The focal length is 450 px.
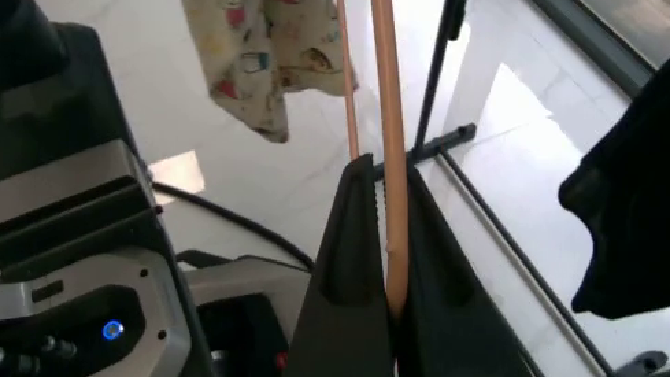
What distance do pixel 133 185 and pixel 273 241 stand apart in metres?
0.628

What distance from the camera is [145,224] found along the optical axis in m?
0.430

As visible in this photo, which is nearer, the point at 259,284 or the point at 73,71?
the point at 73,71

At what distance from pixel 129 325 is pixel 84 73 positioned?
298 mm

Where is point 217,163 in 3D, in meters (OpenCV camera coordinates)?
(-0.310, -0.066, 1.177)

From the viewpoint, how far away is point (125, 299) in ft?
1.246

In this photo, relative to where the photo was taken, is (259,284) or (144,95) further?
(144,95)

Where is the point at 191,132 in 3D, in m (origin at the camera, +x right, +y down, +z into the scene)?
(-0.400, -0.157, 1.240)

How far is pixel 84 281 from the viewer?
1.241 ft

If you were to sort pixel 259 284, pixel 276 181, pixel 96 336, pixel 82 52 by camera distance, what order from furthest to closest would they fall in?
pixel 276 181 → pixel 259 284 → pixel 82 52 → pixel 96 336

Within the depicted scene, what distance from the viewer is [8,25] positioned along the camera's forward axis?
0.450m

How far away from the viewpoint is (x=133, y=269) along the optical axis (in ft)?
1.262

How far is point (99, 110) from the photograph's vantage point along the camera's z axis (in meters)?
0.472

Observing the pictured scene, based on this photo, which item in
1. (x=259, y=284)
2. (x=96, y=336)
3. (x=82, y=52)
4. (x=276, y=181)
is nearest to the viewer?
(x=96, y=336)

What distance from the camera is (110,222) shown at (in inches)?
16.81

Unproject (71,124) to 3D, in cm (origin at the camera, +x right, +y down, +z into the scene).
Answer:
(-27.3, -6.7, 46.1)

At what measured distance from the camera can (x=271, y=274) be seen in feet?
2.650

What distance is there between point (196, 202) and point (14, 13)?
690mm

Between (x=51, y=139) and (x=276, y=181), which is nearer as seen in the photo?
(x=51, y=139)

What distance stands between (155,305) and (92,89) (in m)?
0.267

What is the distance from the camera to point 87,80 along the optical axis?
49.5 cm

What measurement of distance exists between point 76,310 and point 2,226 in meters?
0.115

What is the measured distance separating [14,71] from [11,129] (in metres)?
0.068
